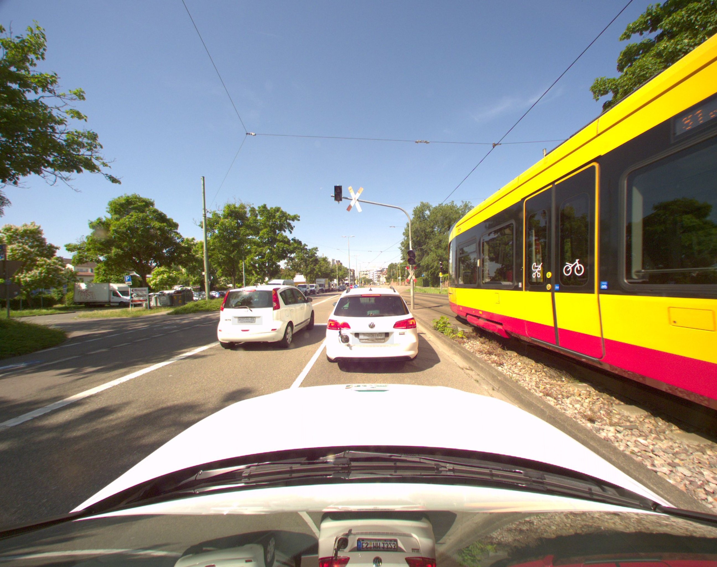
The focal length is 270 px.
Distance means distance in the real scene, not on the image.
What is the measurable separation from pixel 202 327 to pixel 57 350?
12.8ft

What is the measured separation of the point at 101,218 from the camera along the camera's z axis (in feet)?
67.2

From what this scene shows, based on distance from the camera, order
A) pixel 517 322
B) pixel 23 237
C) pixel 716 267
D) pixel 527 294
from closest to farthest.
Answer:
pixel 716 267, pixel 527 294, pixel 517 322, pixel 23 237

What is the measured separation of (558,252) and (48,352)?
12.9 metres

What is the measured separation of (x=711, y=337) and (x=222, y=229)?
26207 mm

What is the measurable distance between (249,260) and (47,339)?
22.0m

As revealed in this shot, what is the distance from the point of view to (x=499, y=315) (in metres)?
5.61

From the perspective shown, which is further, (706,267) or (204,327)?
(204,327)

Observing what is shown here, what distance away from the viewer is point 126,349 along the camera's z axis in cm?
715

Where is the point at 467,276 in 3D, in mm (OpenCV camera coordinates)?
(3311, -159, 8527)

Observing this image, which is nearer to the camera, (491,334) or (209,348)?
(209,348)

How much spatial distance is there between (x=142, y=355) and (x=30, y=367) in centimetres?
237

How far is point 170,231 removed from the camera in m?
25.2

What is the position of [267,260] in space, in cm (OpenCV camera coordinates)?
(-1197, -263, 3334)

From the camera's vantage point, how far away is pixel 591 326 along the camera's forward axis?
3281 millimetres

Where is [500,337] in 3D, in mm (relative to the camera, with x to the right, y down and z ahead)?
(3456, 1383, 6779)

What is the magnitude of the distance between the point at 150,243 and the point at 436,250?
4255 centimetres

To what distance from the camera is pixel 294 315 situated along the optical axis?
7.12 meters

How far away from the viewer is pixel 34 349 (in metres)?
8.02

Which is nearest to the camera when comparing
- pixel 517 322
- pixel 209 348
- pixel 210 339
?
pixel 517 322

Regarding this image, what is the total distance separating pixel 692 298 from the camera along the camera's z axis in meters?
2.25

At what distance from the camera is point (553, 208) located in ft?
13.3
